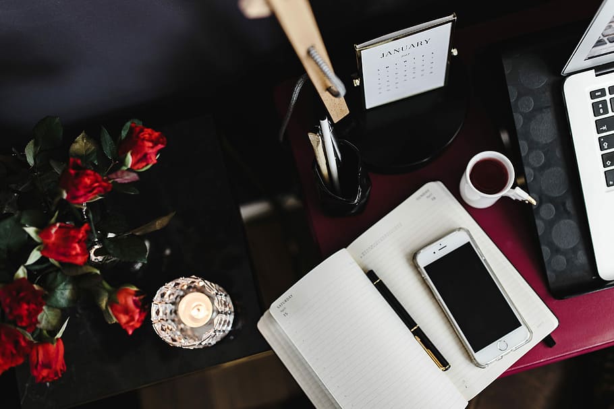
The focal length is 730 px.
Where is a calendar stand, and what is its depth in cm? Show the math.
Position in the image: (407, 124)
Edges: (357, 147), (468, 98)
Apparent size = √((468 − 357)² + (147 − 98)²) = 121 px
Real size ≈ 14.0 cm
Depth = focal length × real size ÷ apparent size = 730 × 14.0 ÷ 121 = 84.5 cm
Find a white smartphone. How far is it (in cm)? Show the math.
Position in the image: (471, 297)
Edges: (436, 240), (507, 352)
Apparent size = √((507 − 436)² + (352 − 240)²) = 133 px
Real size ≈ 14.6 cm
Depth = focal length × real size ÷ apparent size = 730 × 14.6 ÷ 133 = 80.1 cm
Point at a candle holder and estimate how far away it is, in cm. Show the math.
Position in the image: (191, 312)
Edges: (151, 310), (233, 315)
Apparent size = √((233 − 151)² + (315 − 310)²) = 82 px
Real size ≈ 9.6 cm
Depth = focal length × real size ÷ apparent size = 730 × 9.6 ÷ 82 = 85.5 cm
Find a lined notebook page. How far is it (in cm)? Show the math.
Position in the image: (418, 297)
Edges: (390, 212), (511, 364)
Apparent size = √((511 − 390)² + (364 − 212)²) = 194 px
Real size ≈ 22.0 cm
Depth = focal length × real size ÷ apparent size = 730 × 22.0 ÷ 194 = 82.8 cm
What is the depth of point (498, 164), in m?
0.799
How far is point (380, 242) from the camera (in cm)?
82.9
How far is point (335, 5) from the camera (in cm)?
78.3
